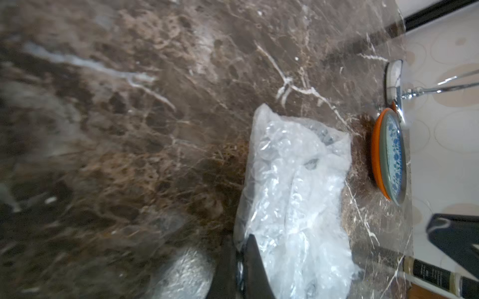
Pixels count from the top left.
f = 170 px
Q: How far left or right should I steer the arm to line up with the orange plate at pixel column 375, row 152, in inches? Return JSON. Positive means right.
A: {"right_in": 8.3}
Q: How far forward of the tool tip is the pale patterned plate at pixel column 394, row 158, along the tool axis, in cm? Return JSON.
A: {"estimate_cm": 22.4}
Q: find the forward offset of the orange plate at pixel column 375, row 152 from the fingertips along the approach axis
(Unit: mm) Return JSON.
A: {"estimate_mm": 163}
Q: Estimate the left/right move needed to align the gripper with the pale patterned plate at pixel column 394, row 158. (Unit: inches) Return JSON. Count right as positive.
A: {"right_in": 12.2}
